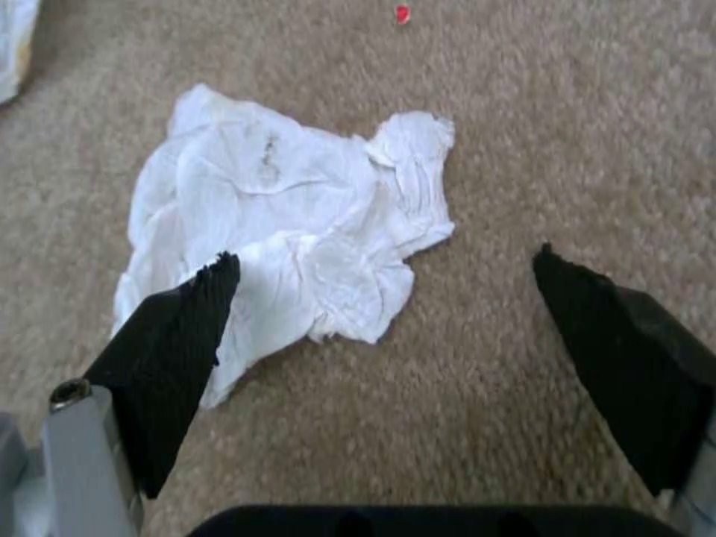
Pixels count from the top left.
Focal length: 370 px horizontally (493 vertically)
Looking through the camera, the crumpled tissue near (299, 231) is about 125 mm away.
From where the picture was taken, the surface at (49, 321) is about 146 mm away.
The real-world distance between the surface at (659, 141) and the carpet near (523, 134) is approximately 40 mm.
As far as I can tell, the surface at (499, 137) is 128 mm from the camera.
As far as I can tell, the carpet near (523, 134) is 126 mm from the camera.
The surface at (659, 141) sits 115 mm from the camera.
